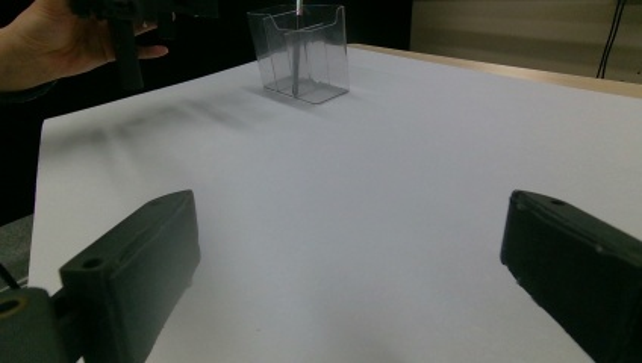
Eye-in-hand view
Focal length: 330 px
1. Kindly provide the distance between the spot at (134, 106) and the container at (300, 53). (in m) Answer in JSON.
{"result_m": 0.284}
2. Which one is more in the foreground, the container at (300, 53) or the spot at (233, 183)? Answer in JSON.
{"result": "spot at (233, 183)"}
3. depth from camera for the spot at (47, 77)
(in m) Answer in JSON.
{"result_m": 0.359}
